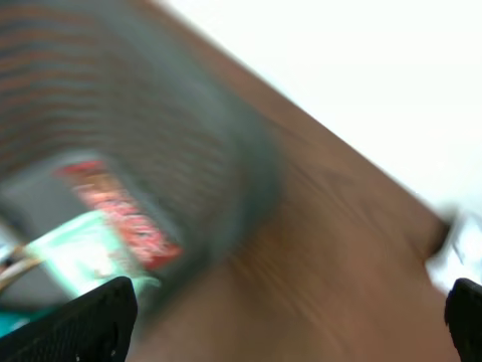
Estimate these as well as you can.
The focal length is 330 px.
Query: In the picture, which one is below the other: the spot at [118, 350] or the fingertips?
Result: the spot at [118, 350]
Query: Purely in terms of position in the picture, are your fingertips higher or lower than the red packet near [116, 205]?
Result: lower
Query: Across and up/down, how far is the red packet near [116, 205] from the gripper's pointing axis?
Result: left 23.5 centimeters, down 15.2 centimeters
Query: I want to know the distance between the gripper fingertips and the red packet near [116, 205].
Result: approx. 41.8 centimeters
